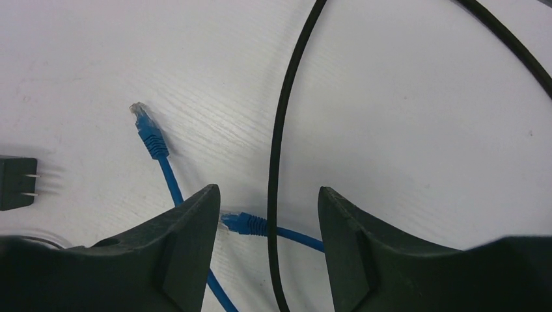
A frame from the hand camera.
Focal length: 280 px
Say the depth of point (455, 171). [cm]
Roughly 20.9 centimeters
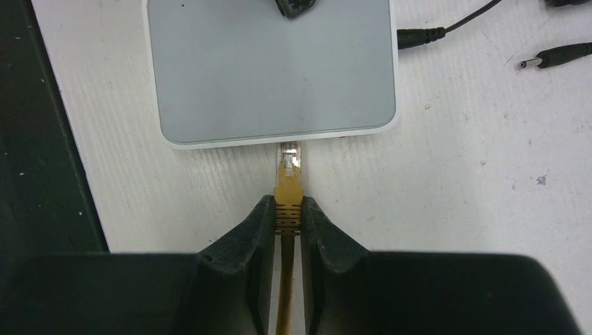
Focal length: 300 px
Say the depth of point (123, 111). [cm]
Roughly 14.8 centimeters
